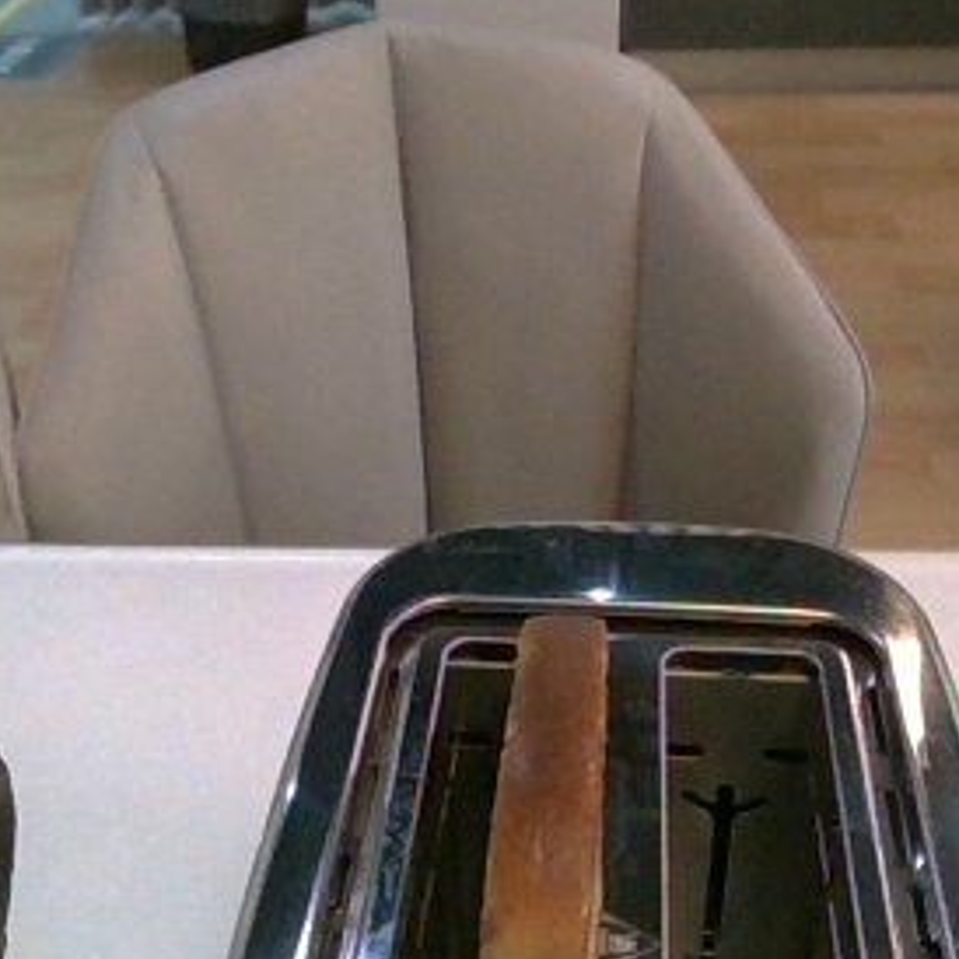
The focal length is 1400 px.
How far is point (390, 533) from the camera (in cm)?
90.8
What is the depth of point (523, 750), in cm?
27.1
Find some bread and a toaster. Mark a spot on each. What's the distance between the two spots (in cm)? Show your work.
Bread: pixel (530, 894), depth: about 24.0 cm
Toaster: pixel (631, 649), depth: about 34.2 cm
Offset across the image: about 4.2 cm
Depth offset = 34.2 - 24.0 = 10.2 cm
Straight-line distance = sqrt(offset across the image^2 + depth offset^2) = sqrt(4.2^2 + 10.2^2) = 11.0 cm
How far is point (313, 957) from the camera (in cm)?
27.3
